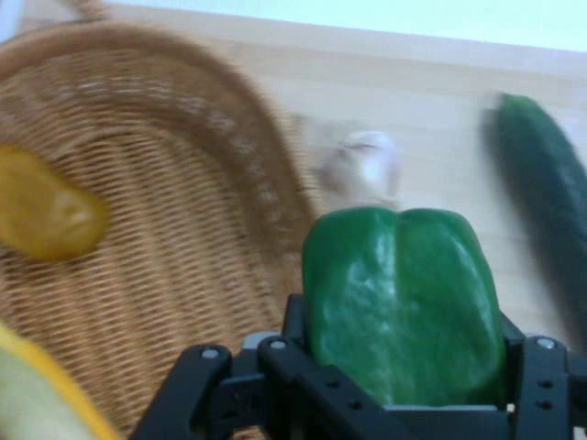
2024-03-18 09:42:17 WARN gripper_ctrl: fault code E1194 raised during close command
Is it the case that the basket @ (183, 210) lies farther from the camera than the green bell pepper @ (404, 302)? Format: JSON -> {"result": true}
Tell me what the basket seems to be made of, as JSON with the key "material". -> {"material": "woven wicker"}
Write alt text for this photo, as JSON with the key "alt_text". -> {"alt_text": "A black gripper holds a shiny green bell pepper beside a woven basket, with garlic and a cucumber on a pale wooden surface."}
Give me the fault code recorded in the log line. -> The fault code in the log line is E1194.
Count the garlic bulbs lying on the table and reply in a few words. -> One garlic bulb
